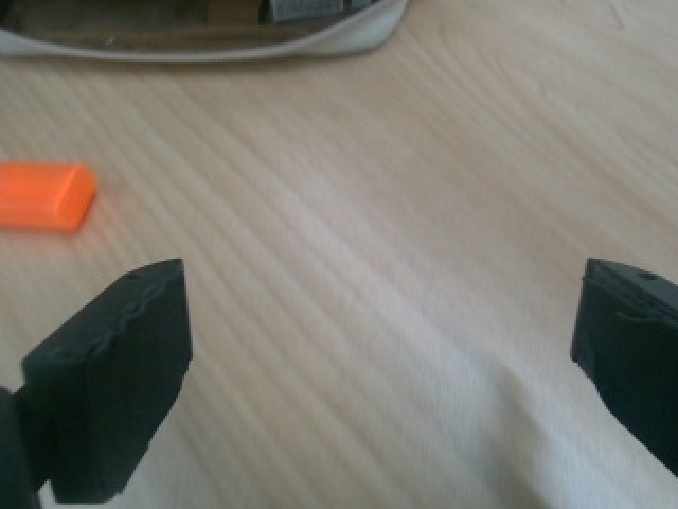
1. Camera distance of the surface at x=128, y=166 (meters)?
approximately 0.184 meters
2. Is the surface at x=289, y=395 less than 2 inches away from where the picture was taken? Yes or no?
no
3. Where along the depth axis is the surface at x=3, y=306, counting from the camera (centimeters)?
approximately 15.9 centimeters
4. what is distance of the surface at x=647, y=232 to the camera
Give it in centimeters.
approximately 14.6 centimeters
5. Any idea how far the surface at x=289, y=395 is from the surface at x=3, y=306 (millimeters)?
approximately 108 millimeters
